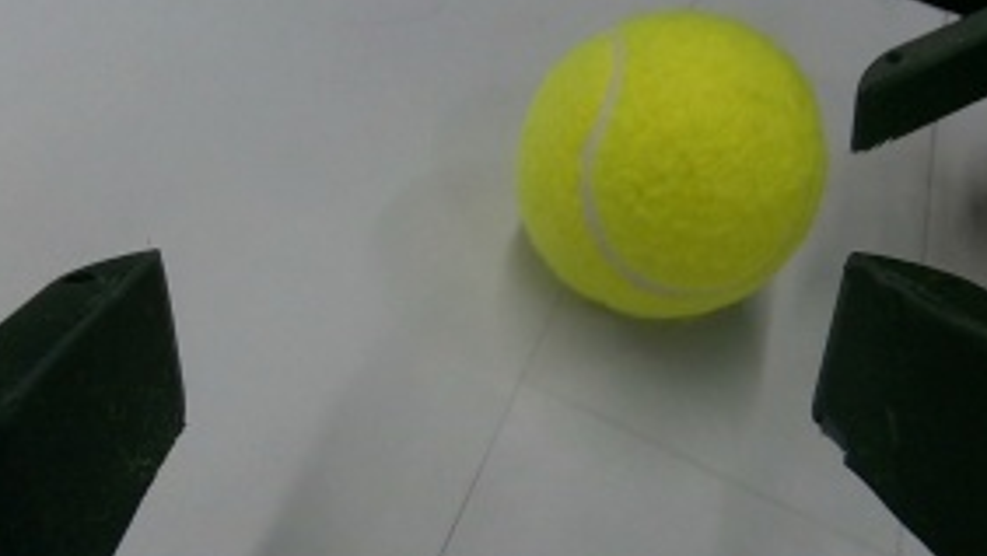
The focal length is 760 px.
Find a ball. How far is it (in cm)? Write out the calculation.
Position in the image: (670, 159)
Edges: (600, 304), (741, 22)
Span in the image = √((741 - 600)² + (304 - 22)²) = 315 px
Real span ≈ 6.3 cm
Distance = focal length · real span / span in the image = 760 · 6.3 / 315 = 15.2 cm
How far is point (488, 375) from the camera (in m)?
0.17
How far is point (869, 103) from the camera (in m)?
0.18
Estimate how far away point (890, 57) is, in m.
0.18
